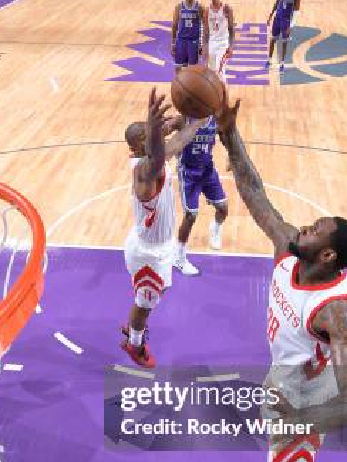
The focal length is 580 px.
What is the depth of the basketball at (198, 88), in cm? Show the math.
Endpoints: (170, 92), (225, 92)
Physical size ≈ 30.5 cm
Size in pixels = 225 - 170 = 55 px
Distance from the camera = focal length × physical size / size in pixels = 580 × 30.5 / 55 = 321.6 cm
